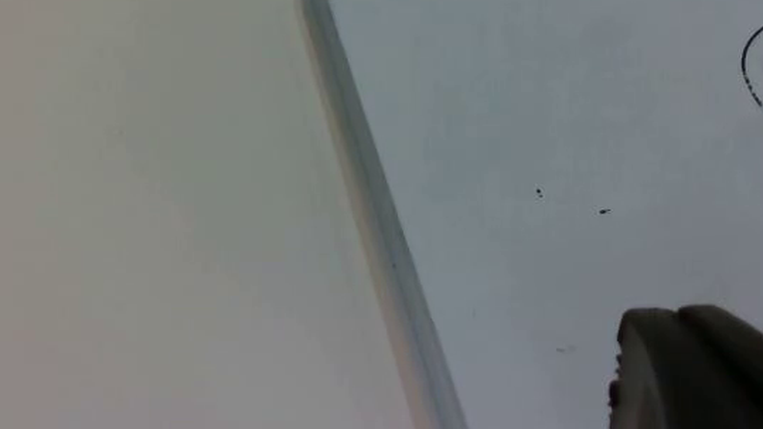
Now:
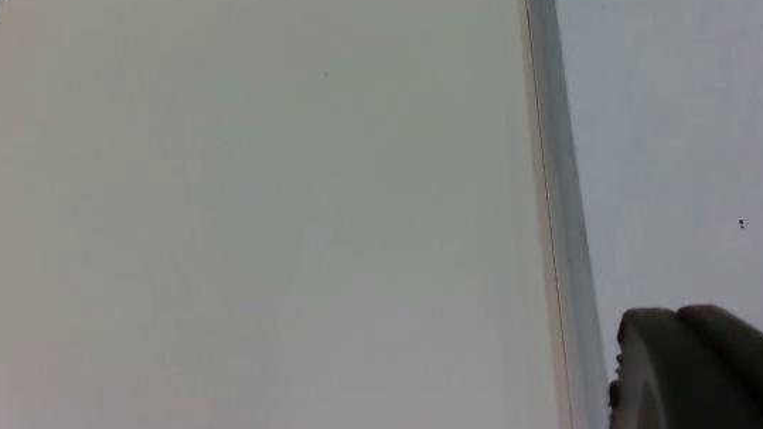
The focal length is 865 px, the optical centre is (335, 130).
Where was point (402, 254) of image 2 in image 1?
[231, 301]
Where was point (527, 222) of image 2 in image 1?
[347, 240]
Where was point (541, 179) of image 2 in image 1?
[352, 193]
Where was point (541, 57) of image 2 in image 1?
[330, 73]
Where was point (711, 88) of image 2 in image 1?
[489, 72]
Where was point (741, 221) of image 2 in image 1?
[538, 192]
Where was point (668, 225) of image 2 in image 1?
[476, 212]
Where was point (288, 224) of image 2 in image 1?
[106, 299]
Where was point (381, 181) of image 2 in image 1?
[196, 232]
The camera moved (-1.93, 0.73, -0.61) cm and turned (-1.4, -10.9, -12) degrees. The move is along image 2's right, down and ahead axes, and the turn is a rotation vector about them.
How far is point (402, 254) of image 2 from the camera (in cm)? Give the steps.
Match in image 1: (231, 301)
Lens distortion: small
Without the rotation = (231, 301) rotated by (1.4, 10.9, 12) degrees = (364, 270)
Disparity in x = 364 − 402 = -38 px
Pixels from centre = 364 − 335 = 29 px
Depth = (focal length × move right − pixels from centre × move ahead) / disparity = (865 × (-1.93) − 29 × (-0.61)) / (-38) = (-1669.45 − (-17.69)) / (-38) = -1651.76 / (-38) = 43.5 cm
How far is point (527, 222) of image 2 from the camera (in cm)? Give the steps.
Match in image 1: (347, 240)
Lens distortion: small
Without the rotation = (347, 240) rotated by (1.4, 10.9, 12) degrees = (491, 238)
Disparity in x = 491 − 527 = -36 px
Pixels from centre = 491 − 335 = 156 px
Depth = (focal length × move right − pixels from centre × move ahead) / disparity = (865 × (-1.93) − 156 × (-0.61)) / (-36) = (-1669.45 − (-95.16)) / (-36) = -1574.29 / (-36) = 43.7 cm
